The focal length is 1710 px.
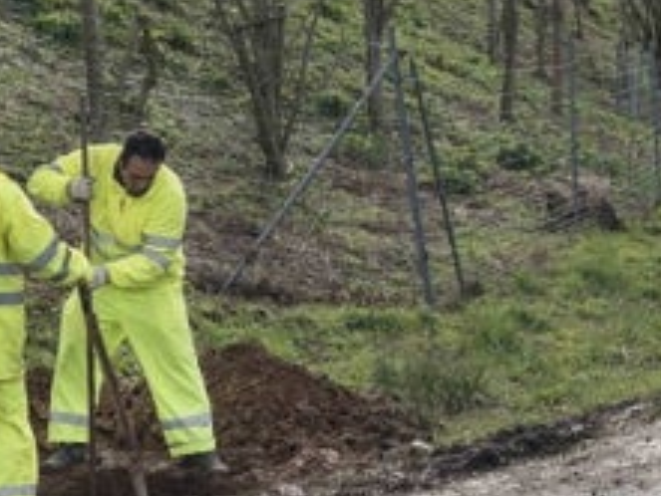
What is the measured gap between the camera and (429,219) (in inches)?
638

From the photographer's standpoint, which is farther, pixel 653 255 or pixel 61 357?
pixel 653 255

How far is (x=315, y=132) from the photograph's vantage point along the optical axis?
18139 mm

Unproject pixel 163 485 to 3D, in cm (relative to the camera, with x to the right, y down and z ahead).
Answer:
(-77, 110, 823)

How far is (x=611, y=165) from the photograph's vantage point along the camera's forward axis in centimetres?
2219

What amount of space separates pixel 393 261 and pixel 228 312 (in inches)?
111

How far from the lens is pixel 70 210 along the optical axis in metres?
12.8

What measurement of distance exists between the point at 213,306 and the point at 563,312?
2.93m

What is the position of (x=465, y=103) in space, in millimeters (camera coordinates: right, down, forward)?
(1852, -2004, 23594)

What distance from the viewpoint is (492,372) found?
10.8 m

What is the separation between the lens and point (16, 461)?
7393mm

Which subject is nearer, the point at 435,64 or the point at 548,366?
the point at 548,366

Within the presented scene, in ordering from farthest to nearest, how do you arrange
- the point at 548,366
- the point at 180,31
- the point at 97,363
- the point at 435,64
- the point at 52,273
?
the point at 435,64 → the point at 180,31 → the point at 548,366 → the point at 97,363 → the point at 52,273

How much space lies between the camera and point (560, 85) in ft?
92.5

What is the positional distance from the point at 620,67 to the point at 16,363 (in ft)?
76.1

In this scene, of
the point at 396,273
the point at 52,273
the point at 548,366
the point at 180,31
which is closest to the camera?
the point at 52,273

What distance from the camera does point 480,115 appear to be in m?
23.1

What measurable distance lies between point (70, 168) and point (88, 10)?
16.7ft

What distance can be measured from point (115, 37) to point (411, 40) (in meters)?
9.26

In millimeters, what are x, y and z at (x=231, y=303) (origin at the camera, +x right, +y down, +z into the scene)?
(-659, 370, 11826)

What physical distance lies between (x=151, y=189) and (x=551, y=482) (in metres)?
2.34

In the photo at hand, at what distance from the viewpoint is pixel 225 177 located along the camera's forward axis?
49.6ft

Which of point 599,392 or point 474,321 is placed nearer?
point 599,392
